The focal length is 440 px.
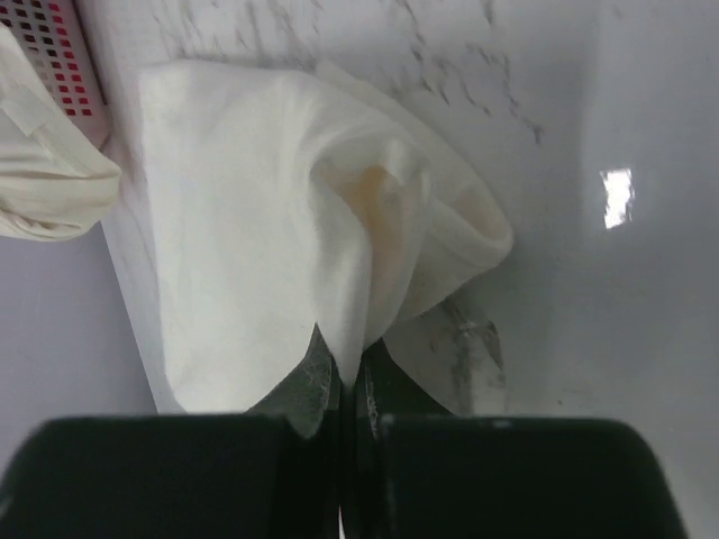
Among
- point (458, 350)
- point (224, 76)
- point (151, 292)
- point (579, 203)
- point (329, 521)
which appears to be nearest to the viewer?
point (329, 521)

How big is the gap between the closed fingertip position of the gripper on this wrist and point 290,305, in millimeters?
59

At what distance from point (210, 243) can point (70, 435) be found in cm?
21.2

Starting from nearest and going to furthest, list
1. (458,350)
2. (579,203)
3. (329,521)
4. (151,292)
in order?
1. (329,521)
2. (579,203)
3. (458,350)
4. (151,292)

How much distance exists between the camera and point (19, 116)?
34.4 cm

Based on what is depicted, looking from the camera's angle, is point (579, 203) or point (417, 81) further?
point (417, 81)

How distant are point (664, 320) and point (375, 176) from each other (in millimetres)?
77

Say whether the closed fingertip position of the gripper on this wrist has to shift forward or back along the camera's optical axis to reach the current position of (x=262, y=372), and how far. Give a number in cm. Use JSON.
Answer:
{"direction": "forward", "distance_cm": 7.9}

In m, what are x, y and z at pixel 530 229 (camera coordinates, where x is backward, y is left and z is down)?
(-0.114, -0.045, -0.011)

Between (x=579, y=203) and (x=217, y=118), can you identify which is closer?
(x=579, y=203)

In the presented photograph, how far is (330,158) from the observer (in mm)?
122

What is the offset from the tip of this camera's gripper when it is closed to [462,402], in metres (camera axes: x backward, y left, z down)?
(-0.003, -0.038, 0.025)

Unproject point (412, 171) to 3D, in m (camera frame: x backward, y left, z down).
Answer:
(-0.118, -0.015, -0.027)

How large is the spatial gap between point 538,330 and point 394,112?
7.7 centimetres

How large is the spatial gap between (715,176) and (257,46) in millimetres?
175

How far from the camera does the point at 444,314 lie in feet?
0.483

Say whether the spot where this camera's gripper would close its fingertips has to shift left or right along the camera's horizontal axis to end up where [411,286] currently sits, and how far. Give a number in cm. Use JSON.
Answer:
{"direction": "right", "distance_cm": 1.8}

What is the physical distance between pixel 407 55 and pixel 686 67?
72 mm

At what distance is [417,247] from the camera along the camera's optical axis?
0.387ft

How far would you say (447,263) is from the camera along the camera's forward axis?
12.7 centimetres

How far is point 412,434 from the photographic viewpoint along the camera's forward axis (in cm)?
3.3

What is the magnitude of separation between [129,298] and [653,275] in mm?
688

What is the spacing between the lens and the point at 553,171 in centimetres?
10.5

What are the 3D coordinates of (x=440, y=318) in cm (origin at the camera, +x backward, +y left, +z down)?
(-14.9, -2.8, 1.6)

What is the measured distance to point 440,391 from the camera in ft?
0.522

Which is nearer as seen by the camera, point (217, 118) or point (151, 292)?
point (217, 118)

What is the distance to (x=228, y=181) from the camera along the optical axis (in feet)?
0.690
